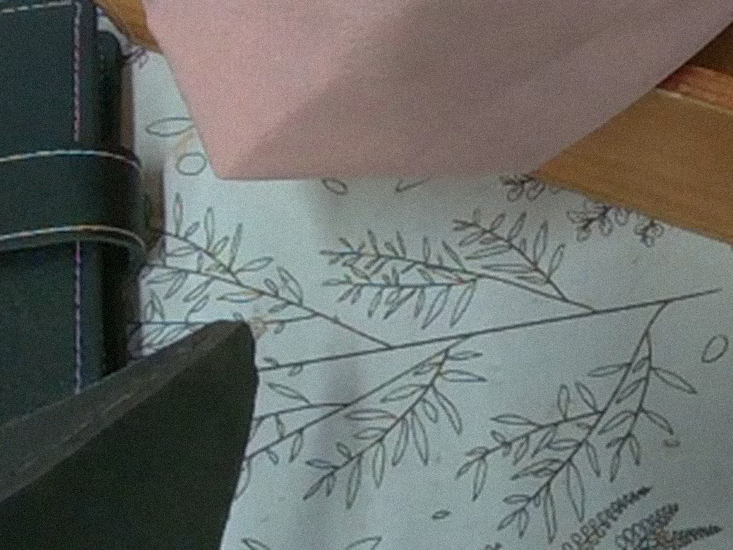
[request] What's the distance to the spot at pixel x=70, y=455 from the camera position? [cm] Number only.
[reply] 10.2
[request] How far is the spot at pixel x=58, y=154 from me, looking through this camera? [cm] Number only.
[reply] 21.4
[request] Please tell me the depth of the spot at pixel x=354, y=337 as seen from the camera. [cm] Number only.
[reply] 20.7
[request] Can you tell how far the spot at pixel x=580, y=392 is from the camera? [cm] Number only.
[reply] 19.2
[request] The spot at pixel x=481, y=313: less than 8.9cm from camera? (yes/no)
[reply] No
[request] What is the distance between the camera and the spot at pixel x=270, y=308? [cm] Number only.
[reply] 21.4
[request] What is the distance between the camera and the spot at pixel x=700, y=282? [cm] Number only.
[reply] 19.3
